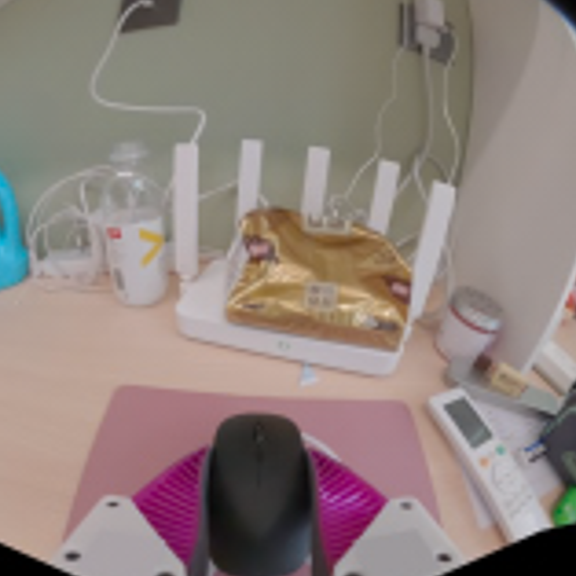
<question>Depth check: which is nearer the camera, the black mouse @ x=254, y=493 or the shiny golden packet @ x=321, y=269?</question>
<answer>the black mouse</answer>
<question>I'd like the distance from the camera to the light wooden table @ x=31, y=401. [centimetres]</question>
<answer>approx. 20.3 cm</answer>
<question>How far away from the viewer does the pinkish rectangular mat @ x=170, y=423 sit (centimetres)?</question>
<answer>approx. 21.8 cm</answer>
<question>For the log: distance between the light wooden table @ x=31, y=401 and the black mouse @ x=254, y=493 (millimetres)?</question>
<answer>approx. 234 mm</answer>
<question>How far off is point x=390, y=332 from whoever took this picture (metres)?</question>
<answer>approx. 0.263 m</answer>
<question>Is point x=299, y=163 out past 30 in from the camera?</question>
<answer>nope</answer>
